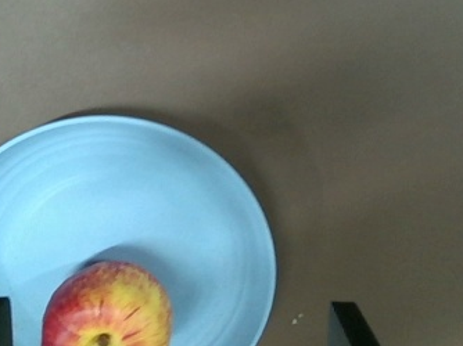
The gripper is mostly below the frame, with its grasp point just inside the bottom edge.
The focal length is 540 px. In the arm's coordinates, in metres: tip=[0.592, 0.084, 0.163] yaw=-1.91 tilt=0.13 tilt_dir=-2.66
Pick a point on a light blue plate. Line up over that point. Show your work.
Light blue plate: pixel (35, 194)
Going straight down, the gripper lands at: (163, 188)
Error right in the picture ≈ -0.075 m
Error up in the picture ≈ 0.000 m
Picture right, in the arm's axes = (cos(yaw), sin(yaw)) = (cos(-1.91), sin(-1.91)) = (-0.333, -0.943)
Picture up, in the arm's axes = (-sin(yaw), cos(yaw)) = (0.943, -0.333)
Move = error right * picture right + error up * picture up = -0.075 * (-0.333, -0.943) + 0.000 * (0.943, -0.333) = (0.025, 0.071) m
New position = tip + move = (0.592, 0.084) + (0.025, 0.071) = (0.617, 0.155) m
Length of the move = sqrt(0.025^2 + 0.071^2) = 0.075 m
Lined up before moving (within 0.02 m)? 0.075 >= 0.02, so no
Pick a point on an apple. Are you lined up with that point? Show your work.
Apple: pixel (107, 331)
Going straight down, the gripper lands at: (163, 188)
Error right in the picture ≈ -0.032 m
Error up in the picture ≈ -0.060 m
Picture right, in the arm's axes = (cos(yaw), sin(yaw)) = (cos(-1.91), sin(-1.91)) = (-0.333, -0.943)
Picture up, in the arm's axes = (-sin(yaw), cos(yaw)) = (0.943, -0.333)
Move = error right * picture right + error up * picture up = -0.032 * (-0.333, -0.943) + (-0.060) * (0.943, -0.333) = (-0.046, 0.050) m
New position = tip + move = (0.592, 0.084) + (-0.046, 0.050) = (0.546, 0.134) m
Length of the move = sqrt((-0.046)^2 + 0.050^2) = 0.068 m
Lined up (within 0.02 m)? 0.068 >= 0.02, so no
